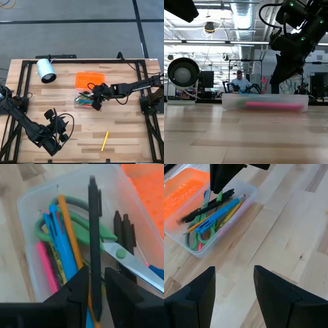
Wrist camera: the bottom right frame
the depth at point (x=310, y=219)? 33.6 cm.
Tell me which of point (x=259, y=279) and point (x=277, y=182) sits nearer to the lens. Point (x=259, y=279).
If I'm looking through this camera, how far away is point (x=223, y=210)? 32.5 cm.
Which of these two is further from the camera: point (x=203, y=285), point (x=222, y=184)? Point (x=222, y=184).
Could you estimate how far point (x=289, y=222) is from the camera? 33.5 cm.
